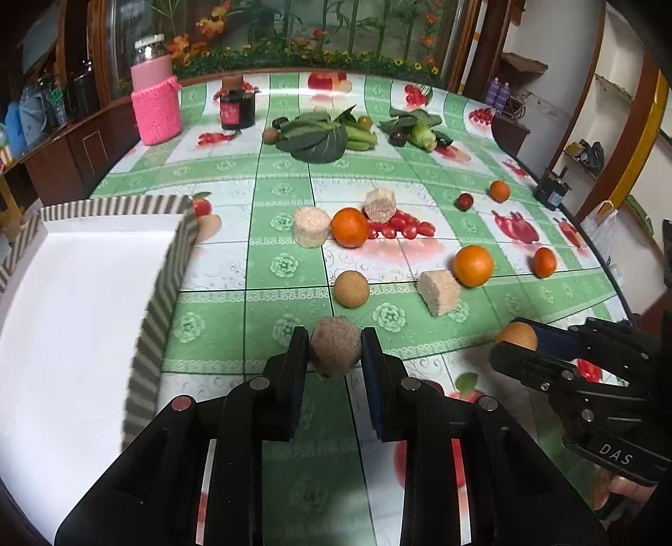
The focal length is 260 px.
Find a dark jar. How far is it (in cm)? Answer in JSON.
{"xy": [237, 108], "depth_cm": 31.5}
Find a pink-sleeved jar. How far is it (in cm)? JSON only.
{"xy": [155, 107], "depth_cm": 25.9}
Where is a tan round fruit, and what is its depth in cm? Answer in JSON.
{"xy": [351, 288], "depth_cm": 16.3}
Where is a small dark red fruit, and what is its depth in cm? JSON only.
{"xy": [463, 201], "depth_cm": 26.1}
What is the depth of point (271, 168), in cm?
27.2
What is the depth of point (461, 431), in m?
0.064
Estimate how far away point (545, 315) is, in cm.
19.1
